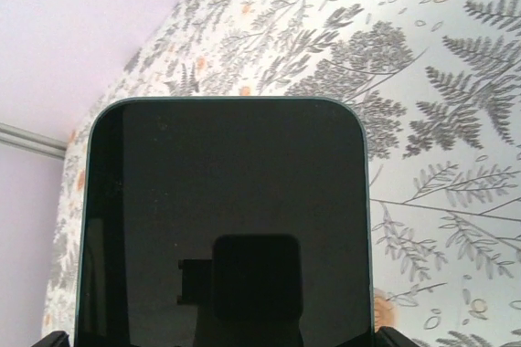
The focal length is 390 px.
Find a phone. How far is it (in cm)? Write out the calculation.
Position in the image: (227, 212)
Endpoints: (81, 263), (369, 263)
Apparent size = 369 - 81 = 288 px
Real size: about 7.0 cm
Depth = focal length * real size / apparent size = 390 * 7.0 / 288 = 9.5 cm
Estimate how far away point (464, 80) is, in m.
0.208
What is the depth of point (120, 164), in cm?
9.9
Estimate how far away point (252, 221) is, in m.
0.096
